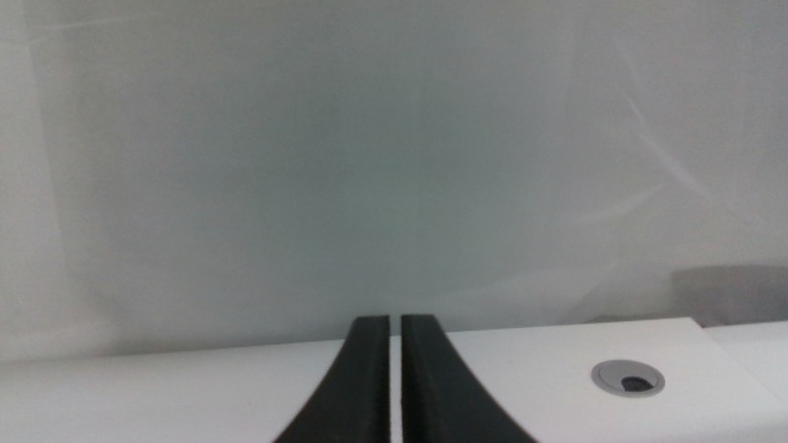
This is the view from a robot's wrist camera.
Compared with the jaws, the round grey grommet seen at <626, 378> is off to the right.
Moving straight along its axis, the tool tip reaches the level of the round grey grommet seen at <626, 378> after 327 millimetres.
